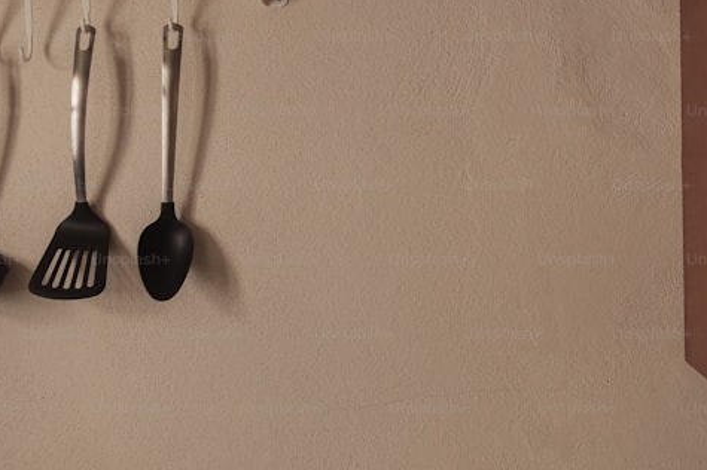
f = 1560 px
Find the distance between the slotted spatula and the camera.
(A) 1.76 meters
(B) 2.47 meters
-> A
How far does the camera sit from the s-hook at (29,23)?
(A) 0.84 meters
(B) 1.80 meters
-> B
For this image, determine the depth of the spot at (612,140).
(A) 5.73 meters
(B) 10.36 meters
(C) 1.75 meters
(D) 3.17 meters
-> C
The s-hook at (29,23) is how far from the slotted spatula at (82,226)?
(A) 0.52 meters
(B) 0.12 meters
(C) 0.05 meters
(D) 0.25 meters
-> D
